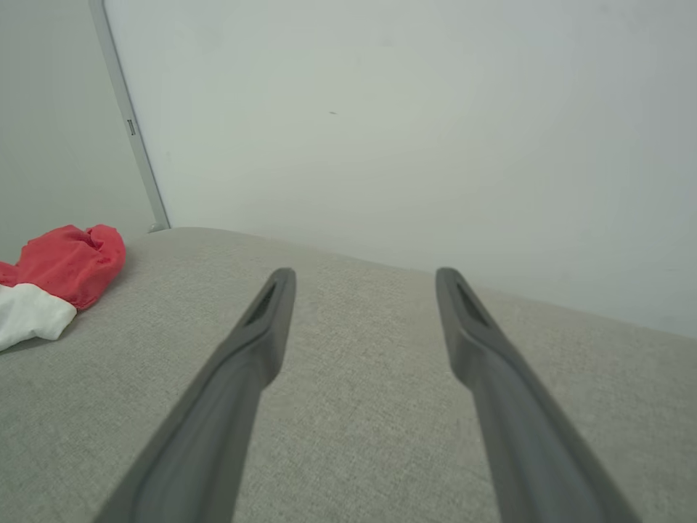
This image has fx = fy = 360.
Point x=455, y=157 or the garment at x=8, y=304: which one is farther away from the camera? point x=455, y=157
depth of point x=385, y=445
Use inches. 8.0 in
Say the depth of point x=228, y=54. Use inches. 26.5 in
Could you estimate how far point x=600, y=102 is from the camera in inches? 15.4 in
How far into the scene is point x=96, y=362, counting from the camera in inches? 11.5 in
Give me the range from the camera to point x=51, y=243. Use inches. 15.8 in
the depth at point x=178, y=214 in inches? 39.6 in
